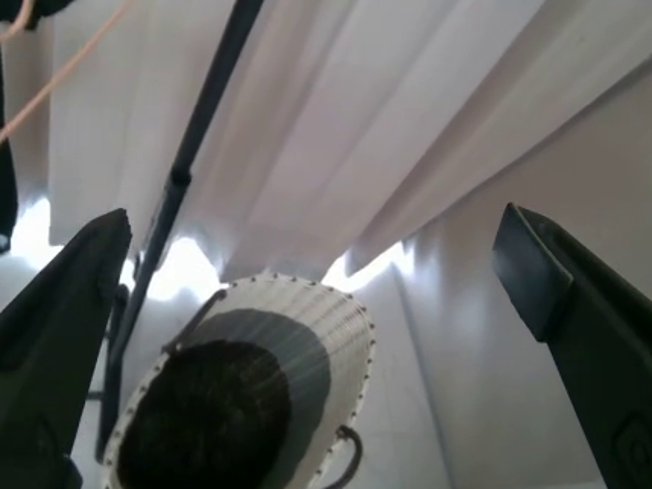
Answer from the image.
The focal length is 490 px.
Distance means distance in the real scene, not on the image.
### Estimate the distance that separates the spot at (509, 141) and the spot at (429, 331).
Somewhere around 0.64 meters.

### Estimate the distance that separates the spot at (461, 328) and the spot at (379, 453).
Somewhere around 0.41 meters.

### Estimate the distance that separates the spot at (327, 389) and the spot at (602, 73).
Somewhere around 0.82 meters.

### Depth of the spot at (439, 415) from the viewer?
I'd say 1.46 meters.

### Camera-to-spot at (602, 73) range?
It's roughly 0.99 meters from the lens.

